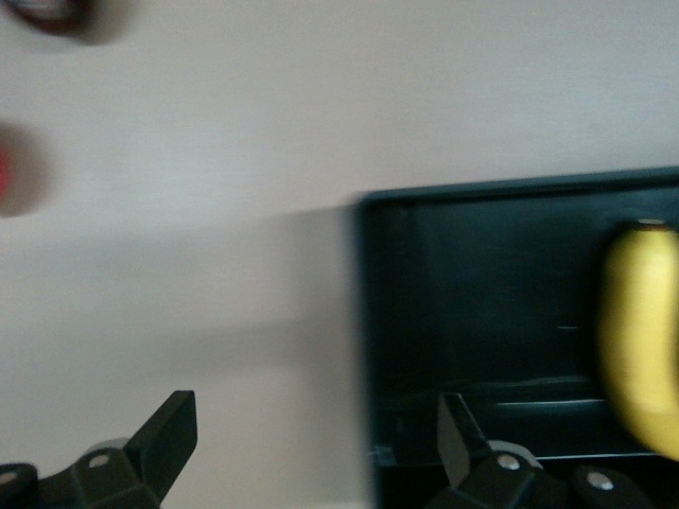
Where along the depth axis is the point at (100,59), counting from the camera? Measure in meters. 0.297 meters from the camera.
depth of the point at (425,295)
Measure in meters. 0.318 meters or so.
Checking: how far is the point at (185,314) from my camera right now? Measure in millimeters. I'd say 332 millimeters.
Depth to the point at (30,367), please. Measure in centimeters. I'd estimate 34.8 centimeters.
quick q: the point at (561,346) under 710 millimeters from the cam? Yes.
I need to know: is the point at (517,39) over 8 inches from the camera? Yes.
